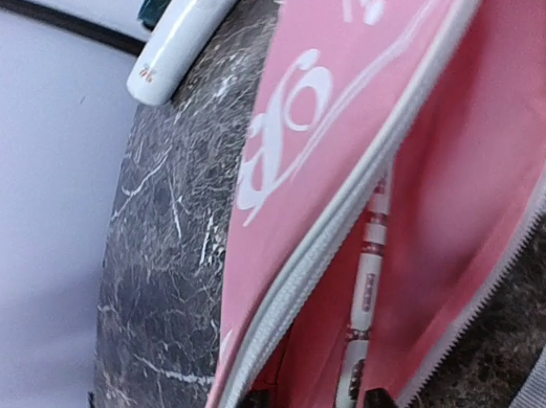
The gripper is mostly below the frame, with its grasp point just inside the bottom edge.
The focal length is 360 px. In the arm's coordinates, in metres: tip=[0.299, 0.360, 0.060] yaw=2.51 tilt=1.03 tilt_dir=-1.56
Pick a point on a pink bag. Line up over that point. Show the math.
Pink bag: pixel (351, 102)
Spot straight below the gripper: (407, 383)
Offset right in the image ≈ 0.021 m, after correcting for the viewing angle (in raw pixels, the point is left of the landing spot)
Offset up in the image ≈ 0.087 m
Image right, in the arm's axes = (cos(yaw), sin(yaw)) = (cos(2.51), sin(2.51)) = (-0.807, 0.590)
Image up, in the arm's axes = (-sin(yaw), cos(yaw)) = (-0.590, -0.807)
Move = offset right * image right + offset up * image up = 0.021 * (-0.807, 0.590) + 0.087 * (-0.590, -0.807) = (-0.068, -0.058) m
Target = tip + move = (0.299, 0.360) + (-0.068, -0.058) = (0.231, 0.302) m
Distance to move = sqrt((-0.068)^2 + (-0.058)^2) = 0.089 m
Lined up to begin with (within 0.02 m)? 0.089 >= 0.02, so no
